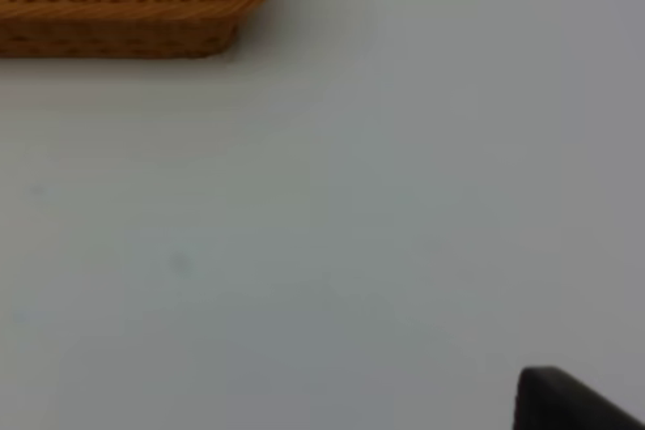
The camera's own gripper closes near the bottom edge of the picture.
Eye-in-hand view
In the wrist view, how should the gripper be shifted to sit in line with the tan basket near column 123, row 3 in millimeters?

To center the tan basket on the tool axis, the gripper moves 61mm left and 11mm up.

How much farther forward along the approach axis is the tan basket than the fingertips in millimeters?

To be level with the tan basket, the gripper must still advance 366mm.

